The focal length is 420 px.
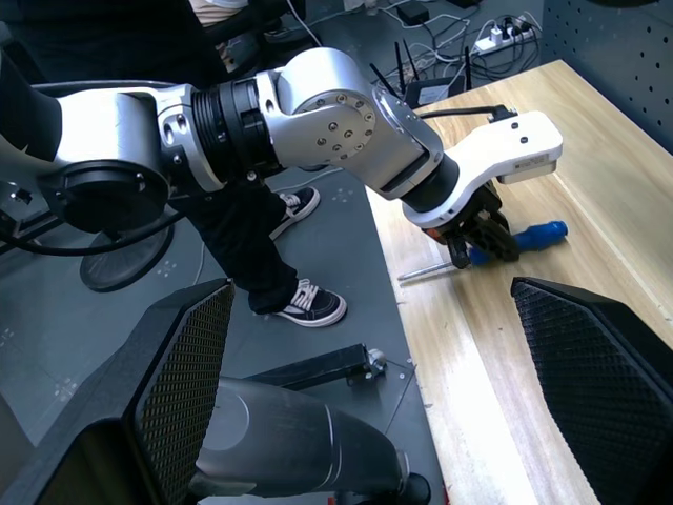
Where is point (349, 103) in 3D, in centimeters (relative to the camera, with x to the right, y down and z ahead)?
(0.9, -8.7, 24.4)

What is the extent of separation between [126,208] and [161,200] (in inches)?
0.80

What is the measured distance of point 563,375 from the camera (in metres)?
0.083

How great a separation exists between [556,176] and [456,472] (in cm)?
30.8

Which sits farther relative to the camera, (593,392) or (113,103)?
(113,103)

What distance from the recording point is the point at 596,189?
40.0cm

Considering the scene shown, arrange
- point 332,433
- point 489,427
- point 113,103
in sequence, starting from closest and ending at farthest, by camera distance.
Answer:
point 113,103 → point 489,427 → point 332,433

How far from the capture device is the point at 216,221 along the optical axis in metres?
0.927

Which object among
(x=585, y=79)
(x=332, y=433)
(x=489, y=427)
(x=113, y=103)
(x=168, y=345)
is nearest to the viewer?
(x=168, y=345)

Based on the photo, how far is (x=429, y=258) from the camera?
0.399 metres

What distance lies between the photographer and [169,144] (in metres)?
0.255

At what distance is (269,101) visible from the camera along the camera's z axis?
0.814 feet

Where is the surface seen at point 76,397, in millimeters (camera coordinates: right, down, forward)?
(-38, 21, 60)

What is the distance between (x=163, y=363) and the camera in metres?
0.065

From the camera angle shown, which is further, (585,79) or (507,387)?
(585,79)

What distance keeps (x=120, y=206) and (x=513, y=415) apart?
29.3 cm

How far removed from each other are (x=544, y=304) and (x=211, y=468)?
0.300 meters

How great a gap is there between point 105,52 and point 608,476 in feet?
2.681

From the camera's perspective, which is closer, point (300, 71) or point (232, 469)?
point (300, 71)

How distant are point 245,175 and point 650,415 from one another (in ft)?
0.818

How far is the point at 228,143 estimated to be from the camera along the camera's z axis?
0.850 feet

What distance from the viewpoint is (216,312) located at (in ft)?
0.295

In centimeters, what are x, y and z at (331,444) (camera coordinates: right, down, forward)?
(-0.2, 18.3, 39.2)
